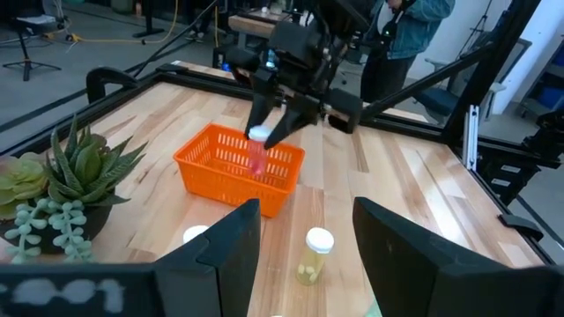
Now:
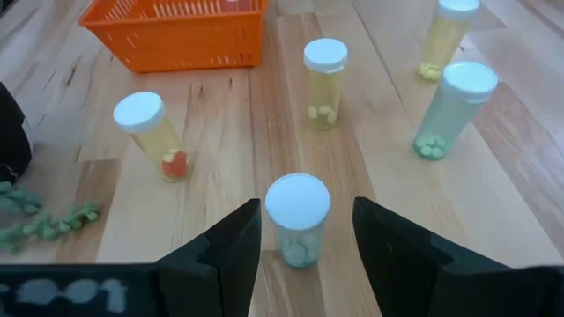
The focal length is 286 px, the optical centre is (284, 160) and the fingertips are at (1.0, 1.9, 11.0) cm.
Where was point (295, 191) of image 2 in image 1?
out of view
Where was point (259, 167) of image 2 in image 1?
[253, 297]
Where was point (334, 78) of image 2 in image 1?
[321, 256]
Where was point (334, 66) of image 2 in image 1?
[323, 250]
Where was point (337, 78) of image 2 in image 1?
[323, 257]
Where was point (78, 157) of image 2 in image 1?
[130, 242]
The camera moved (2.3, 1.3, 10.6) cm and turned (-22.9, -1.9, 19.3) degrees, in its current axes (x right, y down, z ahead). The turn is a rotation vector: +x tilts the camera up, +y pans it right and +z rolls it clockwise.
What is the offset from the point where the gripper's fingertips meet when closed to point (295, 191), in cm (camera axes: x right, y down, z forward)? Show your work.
In image 1: out of view, so can't triangulate
Depth by eye ≈ 11.7 cm
Right of the camera = (x - centre x) · depth / focal length = (295 - 284) · 11.7 / 286 = 0.4 cm
Down from the camera = (y - centre y) · depth / focal length = (191 - 160) · 11.7 / 286 = 1.3 cm
From the fingertips = (right, down, depth) - fingertips = (0.4, 1.3, 11.7) - (1.0, 1.9, 11.0) = (-0.6, -0.6, 0.7) cm
Would the fingertips close on that exact spot? maybe
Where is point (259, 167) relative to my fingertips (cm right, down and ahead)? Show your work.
In image 1: (253, 297)
Lens distortion: small
Without the rotation = (253, 297) rotated by (22.9, 1.9, -19.3) degrees = (289, 176)
Shift in x = 289 - 259 = 30 px
Pixels from centre = 289 - 284 = 5 px
Depth = (focal length · move right - pixels from centre · move ahead) / shift = (286 · 2.3 - 5 · 10.6) / 30 = (657.8 - 53) / 30 = 604.8 / 30 = 20.2 cm
Right of the camera = (x - centre x) · depth / focal length = (259 - 284) · 20.2 / 286 = -1.8 cm
Down from the camera = (y - centre y) · depth / focal length = (167 - 160) · 20.2 / 286 = 0.5 cm
From the fingertips = (right, down, depth) - fingertips = (-1.8, 0.5, 20.2) - (1.0, 1.9, 11.0) = (-2.8, -1.4, 9.2) cm
Would the fingertips close on that exact spot? no
